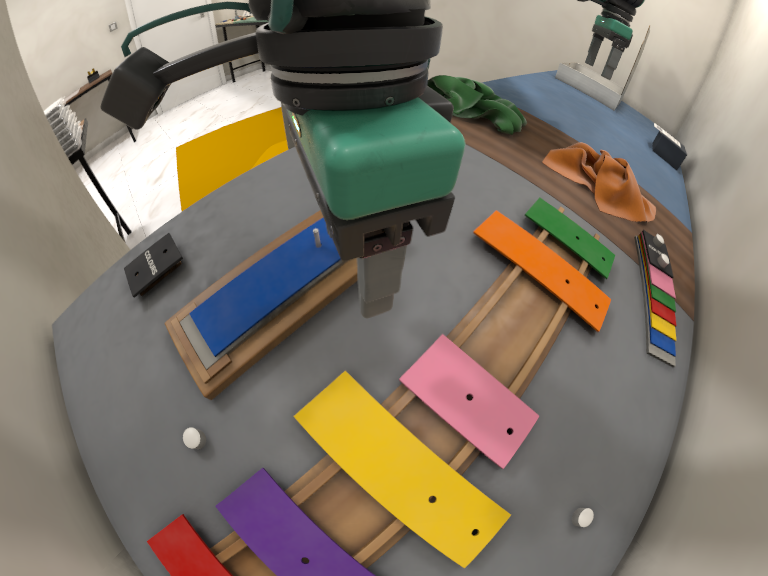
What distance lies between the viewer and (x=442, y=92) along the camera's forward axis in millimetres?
536

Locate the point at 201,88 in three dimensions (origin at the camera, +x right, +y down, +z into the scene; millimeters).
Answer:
(-2106, -2302, 2477)

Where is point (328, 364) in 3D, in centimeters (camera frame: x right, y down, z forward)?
(-4.7, 6.5, 24.6)

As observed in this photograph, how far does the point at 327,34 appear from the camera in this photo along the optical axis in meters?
0.06

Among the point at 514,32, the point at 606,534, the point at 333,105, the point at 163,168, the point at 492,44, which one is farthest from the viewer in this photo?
the point at 163,168

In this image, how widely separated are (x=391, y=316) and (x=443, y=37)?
201.3 centimetres

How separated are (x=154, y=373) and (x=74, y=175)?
105.6cm

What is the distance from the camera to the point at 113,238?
2.697ft

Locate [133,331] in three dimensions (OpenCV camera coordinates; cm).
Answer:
(-27.1, 4.7, 24.3)

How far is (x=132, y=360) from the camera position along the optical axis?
22.7cm

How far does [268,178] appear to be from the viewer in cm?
37.6

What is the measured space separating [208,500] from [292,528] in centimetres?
7.8

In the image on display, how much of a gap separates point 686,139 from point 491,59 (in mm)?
1165

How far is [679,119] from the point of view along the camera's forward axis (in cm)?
76.8

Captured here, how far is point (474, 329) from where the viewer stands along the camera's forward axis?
10.14 inches

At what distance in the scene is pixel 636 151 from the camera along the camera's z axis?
58.2 centimetres

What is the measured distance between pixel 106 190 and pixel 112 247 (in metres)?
1.65

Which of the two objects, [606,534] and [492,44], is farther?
[492,44]

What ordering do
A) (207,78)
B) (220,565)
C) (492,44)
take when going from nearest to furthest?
(220,565)
(492,44)
(207,78)

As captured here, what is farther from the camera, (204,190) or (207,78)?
(207,78)

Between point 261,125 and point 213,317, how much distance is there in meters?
2.32

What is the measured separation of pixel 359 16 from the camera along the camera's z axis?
0.205 ft

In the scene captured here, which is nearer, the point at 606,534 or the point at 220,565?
the point at 220,565
